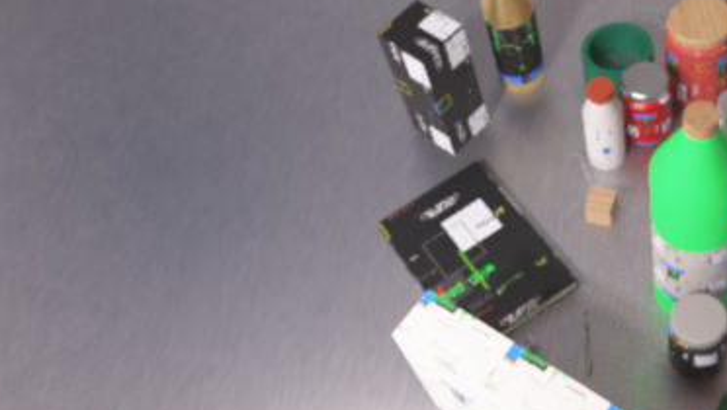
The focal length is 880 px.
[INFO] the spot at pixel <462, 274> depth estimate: 1028 millimeters
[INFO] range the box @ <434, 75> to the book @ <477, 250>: 214 millimeters
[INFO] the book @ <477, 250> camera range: 1039 millimeters
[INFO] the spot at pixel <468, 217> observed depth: 1069 millimeters
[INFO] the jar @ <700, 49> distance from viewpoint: 987 millimeters
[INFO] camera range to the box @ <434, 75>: 1034 millimeters
